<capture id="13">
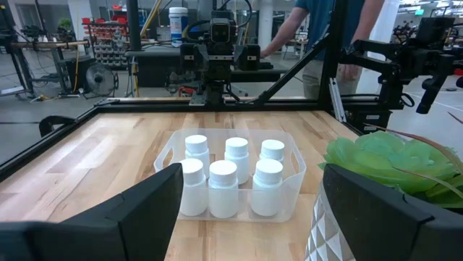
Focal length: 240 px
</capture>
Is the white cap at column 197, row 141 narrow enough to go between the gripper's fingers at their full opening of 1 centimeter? No.
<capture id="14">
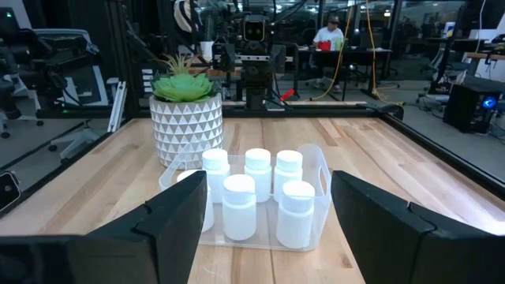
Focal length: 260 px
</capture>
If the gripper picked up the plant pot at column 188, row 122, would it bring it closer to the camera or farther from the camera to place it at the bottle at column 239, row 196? Closer.
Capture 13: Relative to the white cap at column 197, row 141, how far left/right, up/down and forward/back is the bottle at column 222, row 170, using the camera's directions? Right: 4.5 centimeters, down: 3.8 centimeters and back: 6.4 centimeters.
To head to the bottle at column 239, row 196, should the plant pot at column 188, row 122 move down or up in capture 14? Down.
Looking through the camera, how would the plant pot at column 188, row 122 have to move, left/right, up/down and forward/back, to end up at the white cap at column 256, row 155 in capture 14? Right: 11.4 centimeters, down: 5.1 centimeters and back: 8.8 centimeters.
